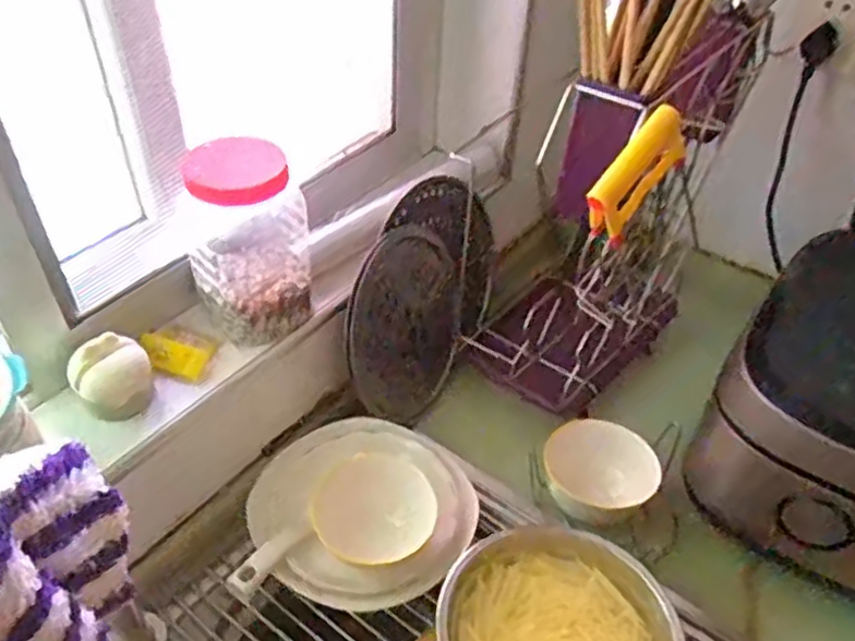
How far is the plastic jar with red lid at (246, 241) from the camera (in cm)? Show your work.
Edges: (239, 135), (257, 346)
Actual size ~ 19.1 cm
Apparent size = sqrt((257 - 239)**2 + (346 - 135)**2) = 212 px
Focal length ~ 730 px
Depth = focal length * actual size / apparent size = 730 * 19.1 / 212 = 65.8 cm
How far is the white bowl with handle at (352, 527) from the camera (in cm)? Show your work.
Edges: (227, 578), (436, 524)
Actual size ~ 19.5 cm
Apparent size = sqrt((436 - 227)**2 + (578 - 524)**2) = 216 px
Depth = focal length * actual size / apparent size = 730 * 19.5 / 216 = 65.9 cm
